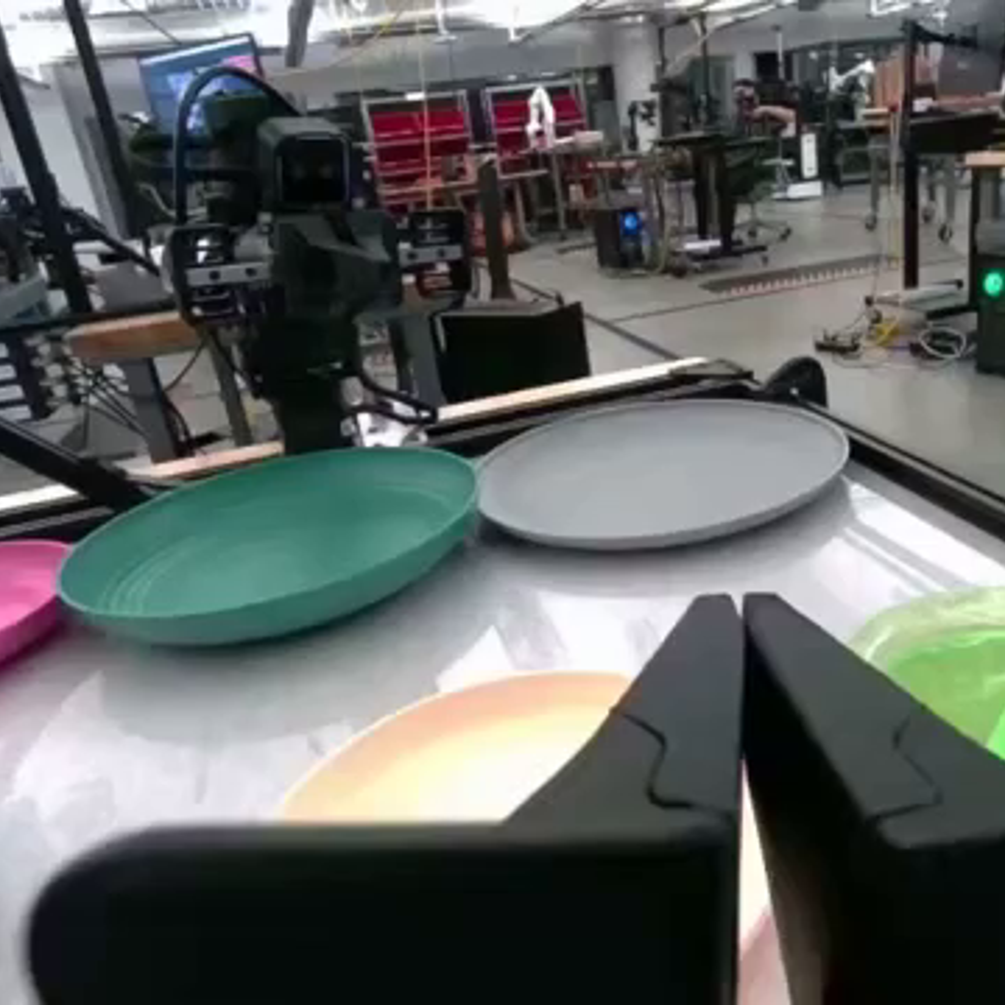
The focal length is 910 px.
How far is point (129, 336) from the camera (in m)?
1.778
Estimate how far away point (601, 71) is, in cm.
490.2
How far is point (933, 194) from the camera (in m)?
5.108
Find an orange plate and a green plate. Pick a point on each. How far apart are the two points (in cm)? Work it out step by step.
Orange plate: at (448, 766), depth: about 38.1 cm
Green plate: at (266, 548), depth: about 62.3 cm
Gap across the image: about 19.3 cm
Depth gap = 62.3 - 38.1 = 24.2 cm
Distance = sqrt(gap across the image^2 + depth gap^2) = sqrt(19.3^2 + 24.2^2) = 31.0 cm
